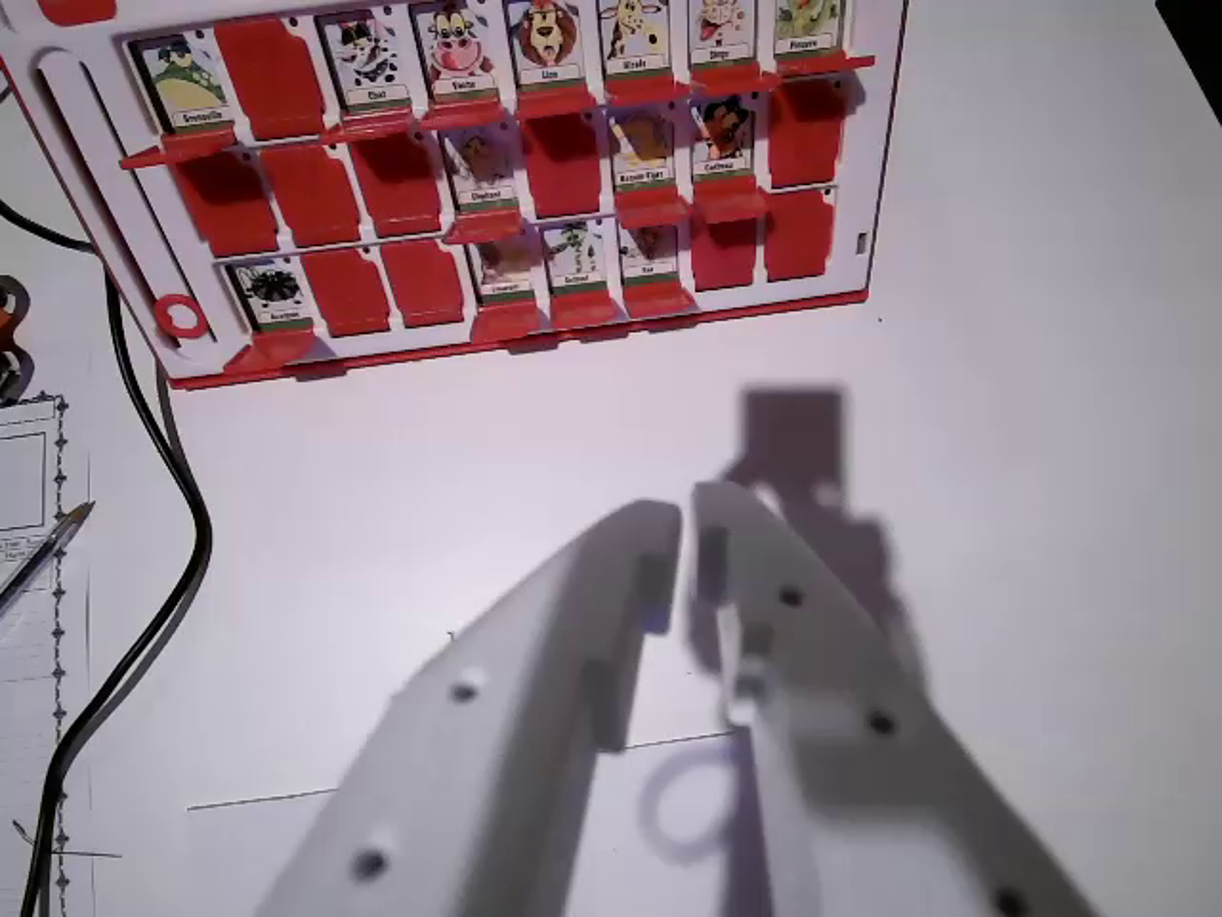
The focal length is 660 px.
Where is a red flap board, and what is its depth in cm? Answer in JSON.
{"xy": [841, 213], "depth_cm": 27.3}
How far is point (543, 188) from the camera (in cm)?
25.6
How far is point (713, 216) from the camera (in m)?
0.264
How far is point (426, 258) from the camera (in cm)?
26.8
